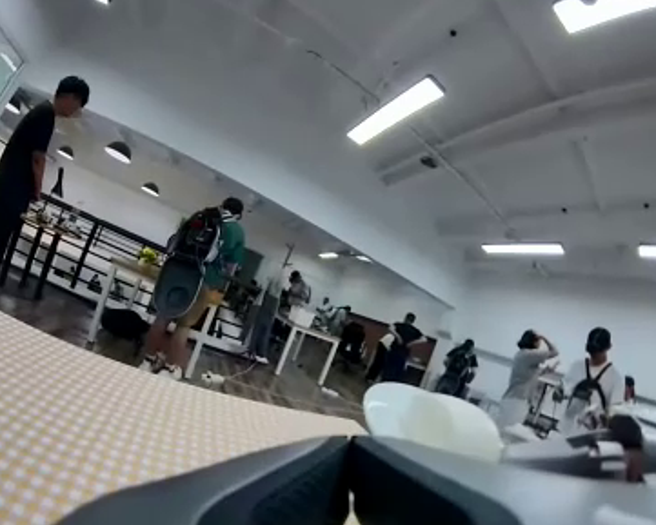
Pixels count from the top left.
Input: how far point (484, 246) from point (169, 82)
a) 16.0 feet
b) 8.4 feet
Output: a
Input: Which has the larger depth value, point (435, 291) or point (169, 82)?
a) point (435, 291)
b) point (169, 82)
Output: a
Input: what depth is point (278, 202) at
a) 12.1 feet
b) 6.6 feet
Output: a
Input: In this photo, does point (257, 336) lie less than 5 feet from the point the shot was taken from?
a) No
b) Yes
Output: a
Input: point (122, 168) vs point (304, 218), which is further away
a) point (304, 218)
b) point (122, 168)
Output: b
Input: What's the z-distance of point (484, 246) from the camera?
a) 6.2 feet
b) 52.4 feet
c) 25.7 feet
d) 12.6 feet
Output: d
